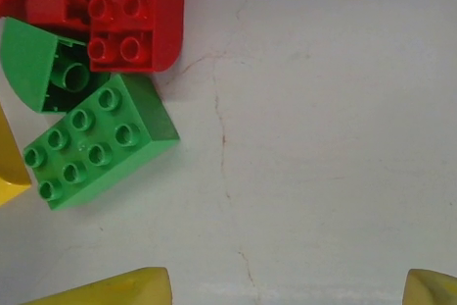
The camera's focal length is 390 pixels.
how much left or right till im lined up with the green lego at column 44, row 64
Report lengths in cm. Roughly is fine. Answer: Left by 9 cm
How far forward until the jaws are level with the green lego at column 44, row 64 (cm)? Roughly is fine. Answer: 8 cm
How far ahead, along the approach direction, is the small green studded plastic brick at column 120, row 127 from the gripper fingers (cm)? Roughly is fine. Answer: 7 cm
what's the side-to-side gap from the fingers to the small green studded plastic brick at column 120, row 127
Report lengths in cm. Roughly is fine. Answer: Left by 6 cm
